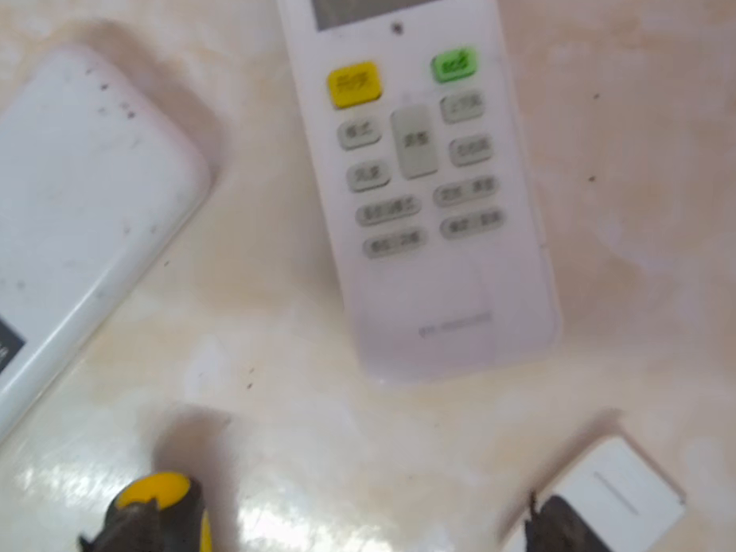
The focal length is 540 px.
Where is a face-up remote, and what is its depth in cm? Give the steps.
Pixel: (406, 96)
Edge pixels: (304, 125), (512, 83)
Apparent span = sqrt((512 - 304)^2 + (125 - 83)^2) = 212 px
Real span: about 5.4 cm
Distance from the camera = focal length * real span / apparent span = 540 * 5.4 / 212 = 13.8 cm
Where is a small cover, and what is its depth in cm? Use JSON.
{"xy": [621, 500], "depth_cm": 15.4}
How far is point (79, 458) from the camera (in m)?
0.16
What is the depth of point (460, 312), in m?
0.14
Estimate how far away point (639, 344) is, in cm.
15.4
